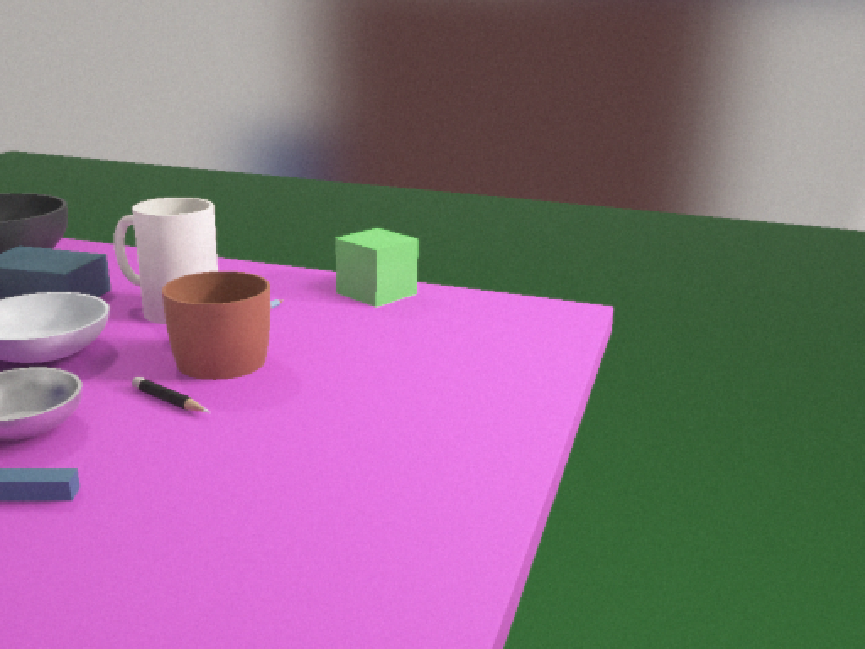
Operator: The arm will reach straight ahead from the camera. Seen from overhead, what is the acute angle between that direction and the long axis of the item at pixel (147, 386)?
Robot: 56 degrees
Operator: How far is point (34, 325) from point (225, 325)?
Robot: 22.3 cm
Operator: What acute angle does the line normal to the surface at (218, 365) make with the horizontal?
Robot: 10 degrees
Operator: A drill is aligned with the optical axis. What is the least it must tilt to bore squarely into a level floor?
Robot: 69 degrees
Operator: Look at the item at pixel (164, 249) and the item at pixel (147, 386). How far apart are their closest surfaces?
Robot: 14.0 cm
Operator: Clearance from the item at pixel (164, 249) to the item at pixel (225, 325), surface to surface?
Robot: 5.8 cm
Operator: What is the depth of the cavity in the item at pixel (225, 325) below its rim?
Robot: 6.1 cm
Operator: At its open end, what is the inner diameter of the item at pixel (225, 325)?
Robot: 8.4 cm
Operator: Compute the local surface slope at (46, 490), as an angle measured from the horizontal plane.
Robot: 89 degrees
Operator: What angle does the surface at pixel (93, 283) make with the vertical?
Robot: 0 degrees
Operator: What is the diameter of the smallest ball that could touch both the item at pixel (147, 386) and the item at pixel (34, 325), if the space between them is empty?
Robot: 7.2 cm
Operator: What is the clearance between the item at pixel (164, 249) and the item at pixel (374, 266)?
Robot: 12.6 cm
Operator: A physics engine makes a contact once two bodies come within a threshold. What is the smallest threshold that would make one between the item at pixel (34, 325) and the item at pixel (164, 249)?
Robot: 4.7 cm
